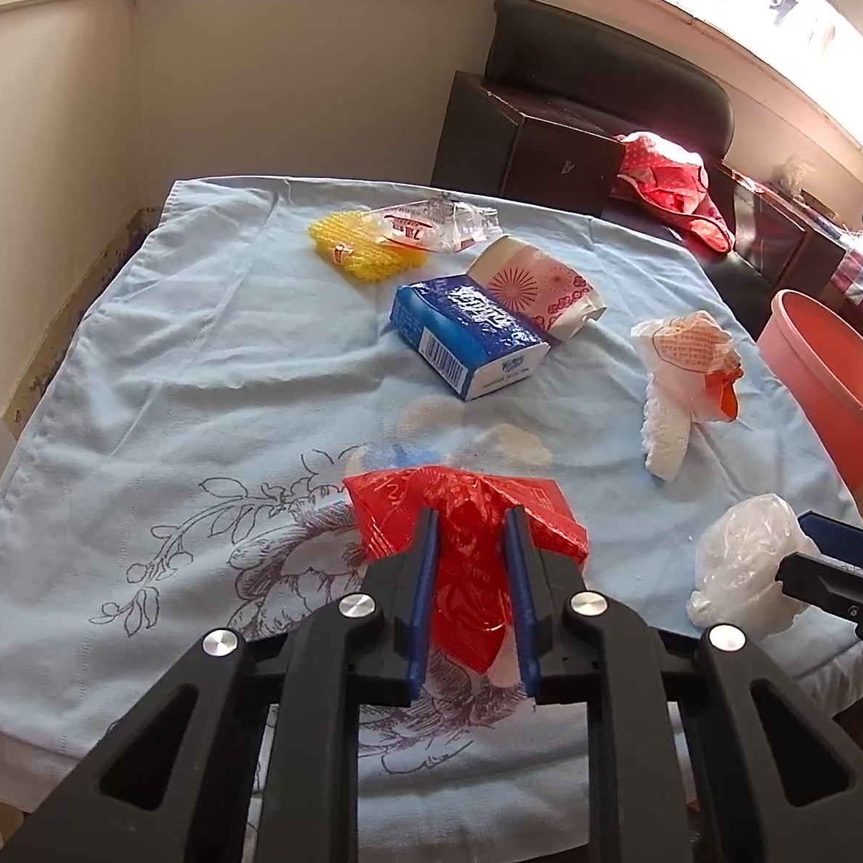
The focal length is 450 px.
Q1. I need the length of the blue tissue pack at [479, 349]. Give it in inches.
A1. 3.1

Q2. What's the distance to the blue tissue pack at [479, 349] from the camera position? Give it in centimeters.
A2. 22.3

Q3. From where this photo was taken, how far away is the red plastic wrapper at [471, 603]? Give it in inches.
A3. 4.6

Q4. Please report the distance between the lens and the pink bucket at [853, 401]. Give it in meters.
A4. 0.272

